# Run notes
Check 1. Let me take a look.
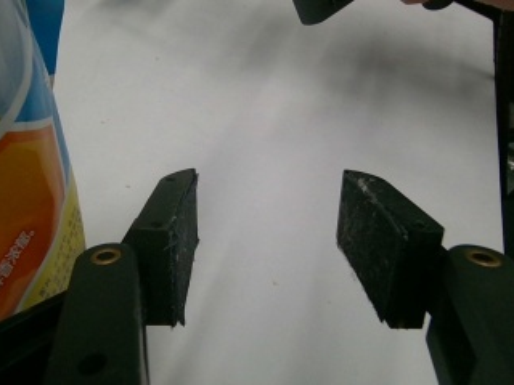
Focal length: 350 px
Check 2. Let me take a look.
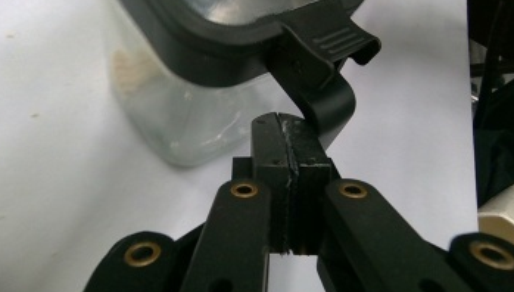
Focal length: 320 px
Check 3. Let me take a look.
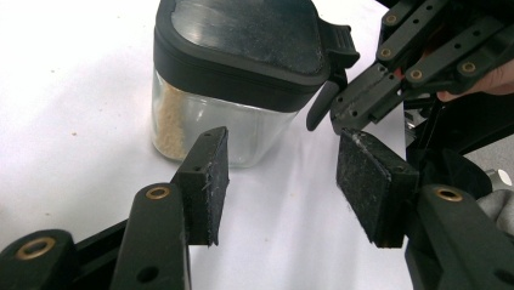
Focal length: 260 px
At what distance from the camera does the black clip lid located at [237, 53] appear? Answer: 10.3 centimeters.
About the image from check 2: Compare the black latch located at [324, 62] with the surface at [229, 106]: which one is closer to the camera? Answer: The black latch located at [324, 62].
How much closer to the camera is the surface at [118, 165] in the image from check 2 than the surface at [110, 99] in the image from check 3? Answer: 2.6 centimeters.
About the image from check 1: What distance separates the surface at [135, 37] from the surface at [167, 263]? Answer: 23.1 centimeters.
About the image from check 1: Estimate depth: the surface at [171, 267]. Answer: 7.5 centimeters.
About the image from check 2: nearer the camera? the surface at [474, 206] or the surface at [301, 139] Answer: The surface at [301, 139].
